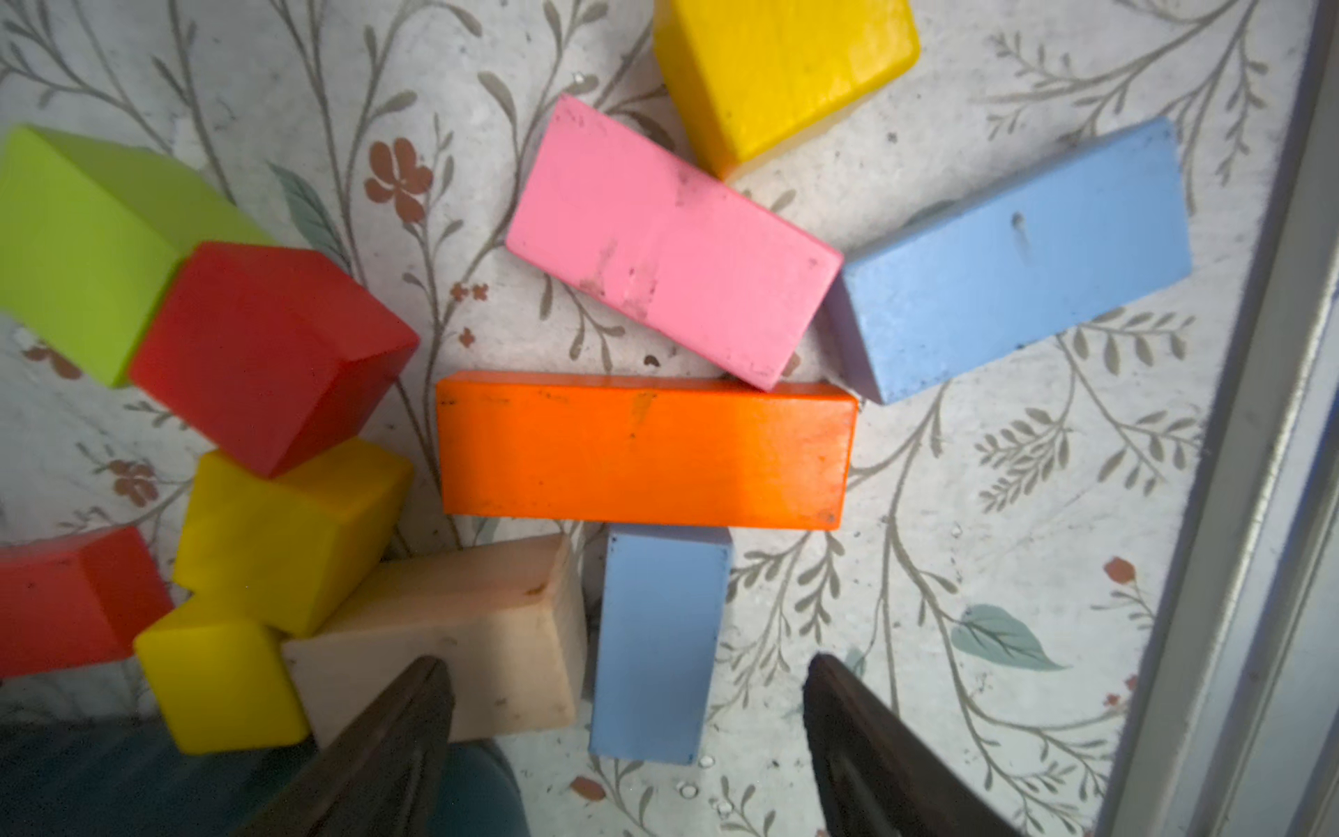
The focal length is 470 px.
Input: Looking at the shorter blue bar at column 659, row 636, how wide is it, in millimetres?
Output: 29 mm
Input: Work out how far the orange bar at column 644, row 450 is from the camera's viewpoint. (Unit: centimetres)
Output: 10.2 cm
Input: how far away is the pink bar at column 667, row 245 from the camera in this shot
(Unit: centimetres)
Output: 9.1 cm
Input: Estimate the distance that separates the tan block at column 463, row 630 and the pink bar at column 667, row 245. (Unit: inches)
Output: 3.2 in
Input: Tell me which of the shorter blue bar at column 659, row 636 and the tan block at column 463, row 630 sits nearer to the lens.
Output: The tan block
